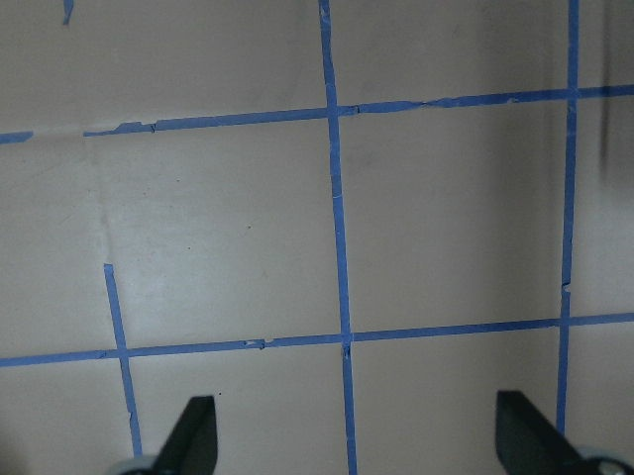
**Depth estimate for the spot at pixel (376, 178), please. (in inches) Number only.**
18

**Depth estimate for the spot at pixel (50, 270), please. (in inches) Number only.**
19

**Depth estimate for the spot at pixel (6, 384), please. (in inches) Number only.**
20

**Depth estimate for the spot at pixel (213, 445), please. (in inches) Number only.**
6

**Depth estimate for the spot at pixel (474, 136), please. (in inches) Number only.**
18

